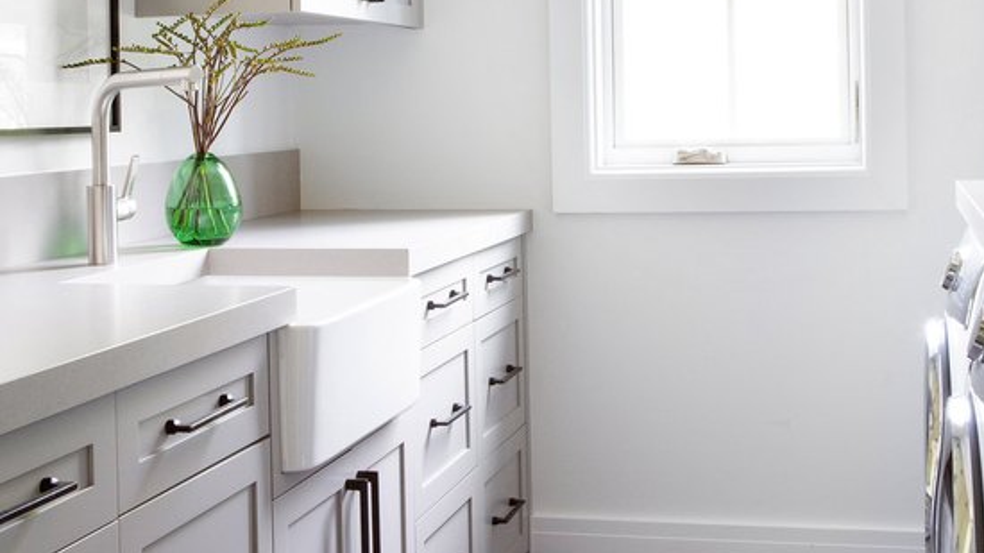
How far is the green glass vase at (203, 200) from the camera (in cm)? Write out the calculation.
Edge pixels: (203, 154), (203, 248)
Actual size: about 16.3 cm
Size in the image = 248 - 154 = 94 px
Focal length: about 1410 px
Distance = focal length * actual size / size in the image = 1410 * 16.3 / 94 = 244.5 cm
